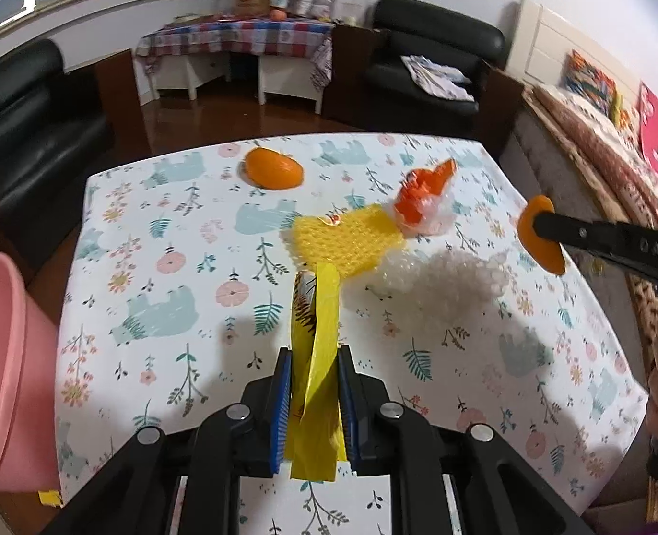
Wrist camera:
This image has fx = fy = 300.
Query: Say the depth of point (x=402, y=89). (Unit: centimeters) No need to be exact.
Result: 113
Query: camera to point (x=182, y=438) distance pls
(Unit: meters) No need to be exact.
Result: 0.07
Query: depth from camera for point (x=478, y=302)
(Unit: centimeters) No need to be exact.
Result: 18
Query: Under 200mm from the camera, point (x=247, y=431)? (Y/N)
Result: Y
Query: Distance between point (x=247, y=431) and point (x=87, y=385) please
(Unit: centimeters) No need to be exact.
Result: 15
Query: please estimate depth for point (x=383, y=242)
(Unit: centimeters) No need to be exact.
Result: 22
